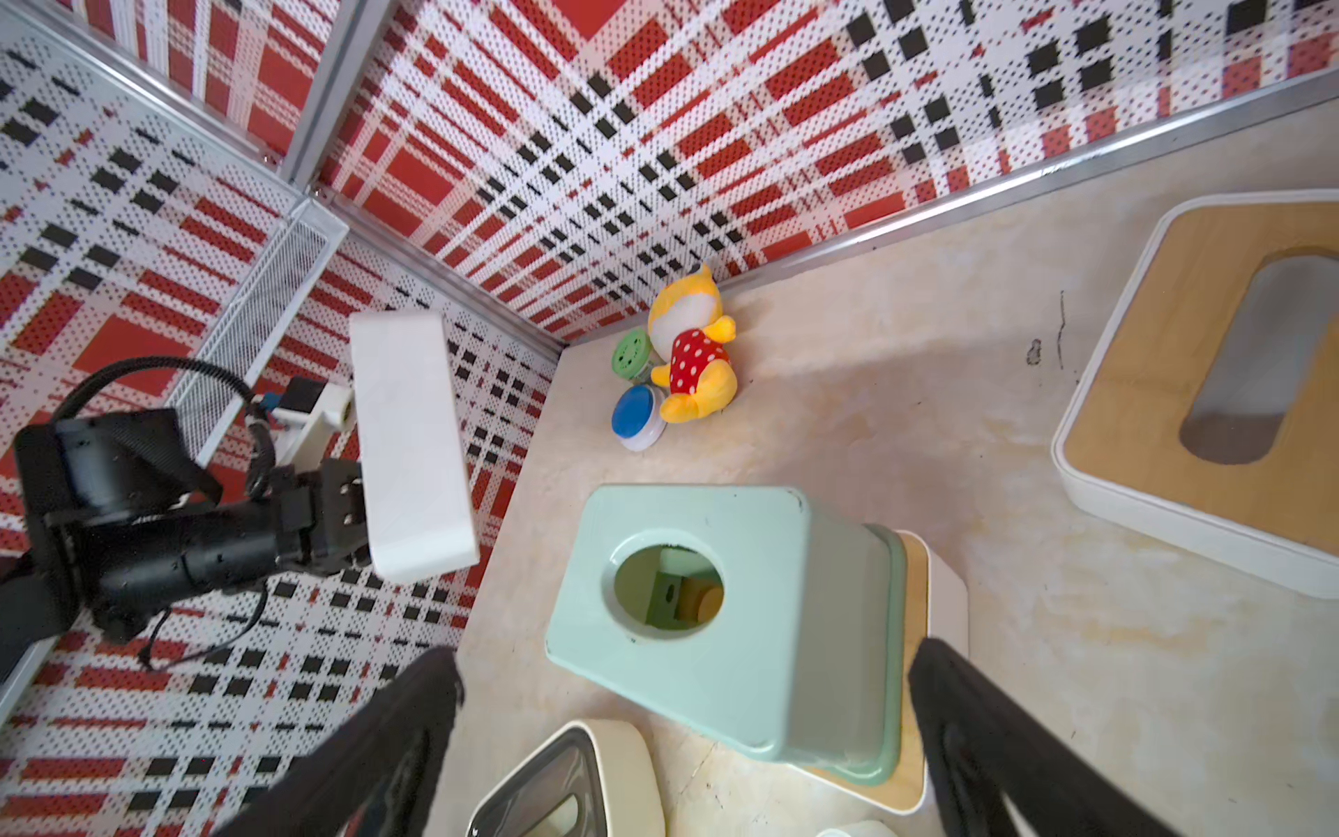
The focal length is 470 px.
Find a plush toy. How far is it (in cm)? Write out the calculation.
Location: (690, 329)
Edge pixels: (688, 275), (698, 418)
Size in the image = √((698 − 688)² + (418 − 275)²) = 143 px
Real size ≈ 16.5 cm
Depth = focal length × real size ÷ size in the image = 470 × 16.5 ÷ 143 = 54.2 cm
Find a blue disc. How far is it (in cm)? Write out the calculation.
Location: (634, 408)
Edge pixels: (617, 435), (648, 388)
Size in the image = √((648 − 617)² + (435 − 388)²) = 56 px
Real size ≈ 7.2 cm
Depth = focal length × real size ÷ size in the image = 470 × 7.2 ÷ 56 = 60.4 cm
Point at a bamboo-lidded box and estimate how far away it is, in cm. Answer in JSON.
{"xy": [1197, 437], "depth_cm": 24.7}
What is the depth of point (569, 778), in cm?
39.6
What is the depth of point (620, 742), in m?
0.41
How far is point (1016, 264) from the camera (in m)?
0.40
